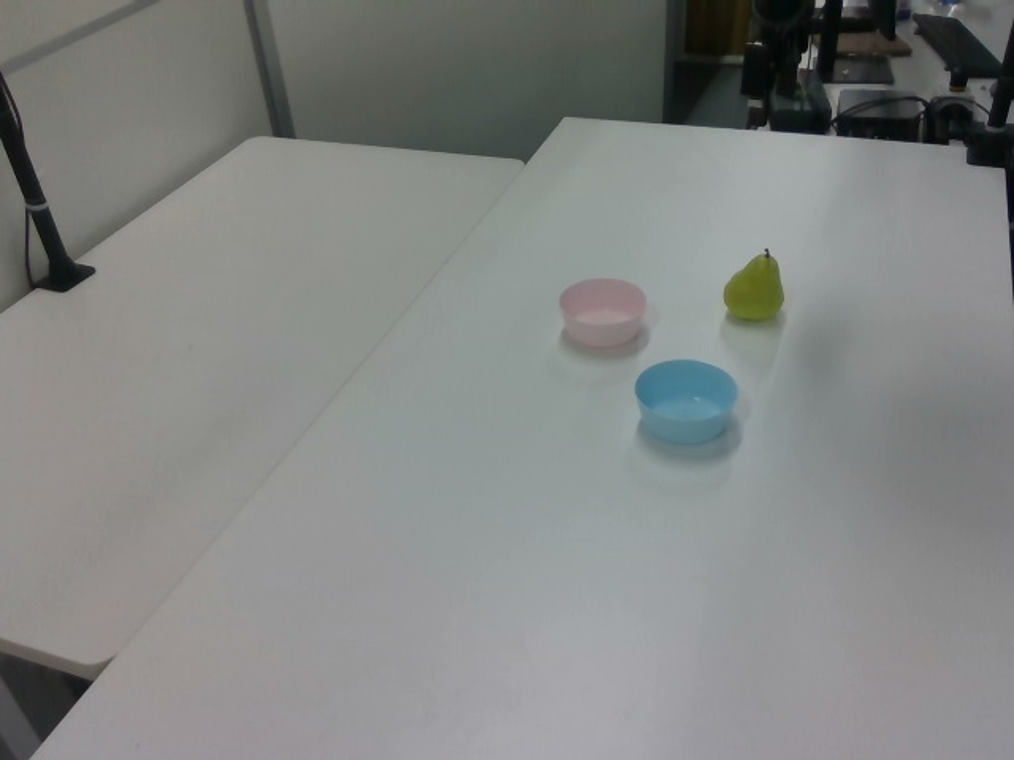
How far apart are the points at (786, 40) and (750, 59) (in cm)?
5.9
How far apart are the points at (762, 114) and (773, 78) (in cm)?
4.3
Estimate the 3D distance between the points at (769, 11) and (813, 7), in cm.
5.2
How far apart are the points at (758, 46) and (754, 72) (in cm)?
2.7
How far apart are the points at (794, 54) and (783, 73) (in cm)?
3.8
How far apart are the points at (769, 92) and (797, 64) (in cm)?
9.5
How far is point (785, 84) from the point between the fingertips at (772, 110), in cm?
4.5
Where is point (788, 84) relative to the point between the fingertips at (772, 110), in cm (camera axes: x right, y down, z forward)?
2.4, -3.5, 1.5
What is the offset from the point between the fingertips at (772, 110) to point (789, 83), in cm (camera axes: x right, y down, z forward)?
2.5, -3.7, 1.3
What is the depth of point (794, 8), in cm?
105.9
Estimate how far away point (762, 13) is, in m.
1.073
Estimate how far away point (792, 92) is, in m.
1.190
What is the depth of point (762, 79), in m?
1.080
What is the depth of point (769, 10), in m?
1.065
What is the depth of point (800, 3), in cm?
105.7
